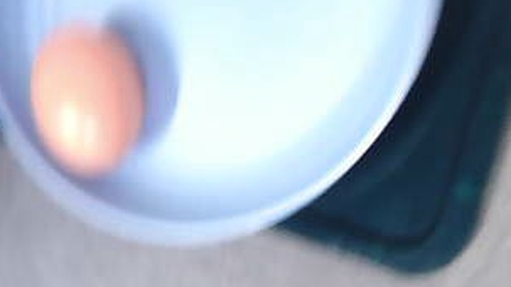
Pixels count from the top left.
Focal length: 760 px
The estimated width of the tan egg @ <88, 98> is 4.4 cm.
